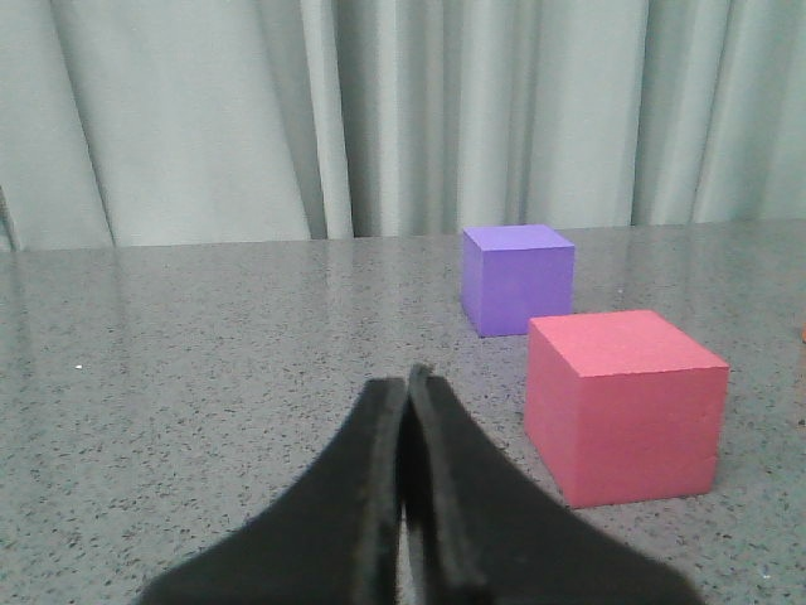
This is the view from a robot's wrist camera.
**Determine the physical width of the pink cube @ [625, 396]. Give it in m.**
0.085

